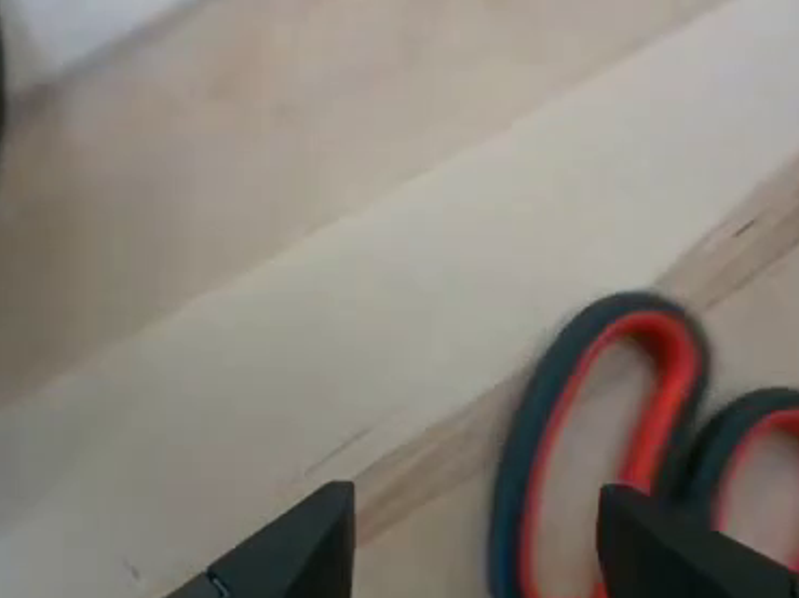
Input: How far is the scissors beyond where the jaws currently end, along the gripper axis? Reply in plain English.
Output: That'd be 2.6 centimeters.
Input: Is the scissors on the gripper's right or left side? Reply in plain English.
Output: Right for the scissors.
